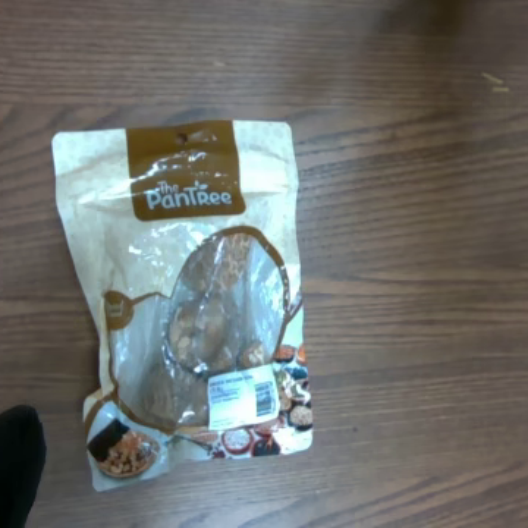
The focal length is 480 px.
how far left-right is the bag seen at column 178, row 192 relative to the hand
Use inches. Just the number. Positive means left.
+2.6
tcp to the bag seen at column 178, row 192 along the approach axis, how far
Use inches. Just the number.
8.5
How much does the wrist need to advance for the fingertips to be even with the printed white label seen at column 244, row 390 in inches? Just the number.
6.9
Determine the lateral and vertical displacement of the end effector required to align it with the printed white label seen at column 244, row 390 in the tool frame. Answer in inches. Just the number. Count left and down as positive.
+1.1, +5.5
